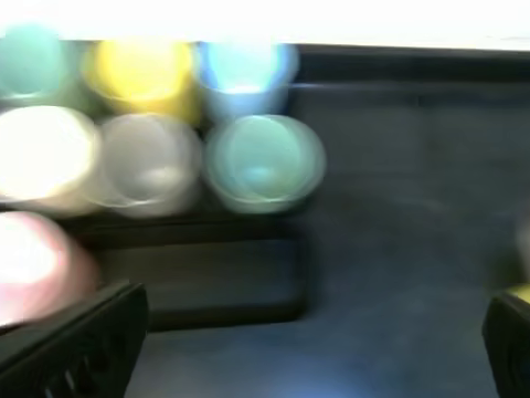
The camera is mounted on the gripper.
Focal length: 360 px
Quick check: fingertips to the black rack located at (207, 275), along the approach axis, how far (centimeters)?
~19.2 centimeters
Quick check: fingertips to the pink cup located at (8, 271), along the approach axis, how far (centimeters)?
~11.0 centimeters
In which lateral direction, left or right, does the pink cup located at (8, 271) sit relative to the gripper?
left
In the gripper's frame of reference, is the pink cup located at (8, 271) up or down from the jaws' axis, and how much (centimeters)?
7.7 centimeters down
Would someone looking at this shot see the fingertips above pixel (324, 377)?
yes
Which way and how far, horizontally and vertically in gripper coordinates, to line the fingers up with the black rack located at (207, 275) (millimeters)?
98 millimeters left, then 139 millimeters down
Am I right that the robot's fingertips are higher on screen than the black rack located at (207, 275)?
no
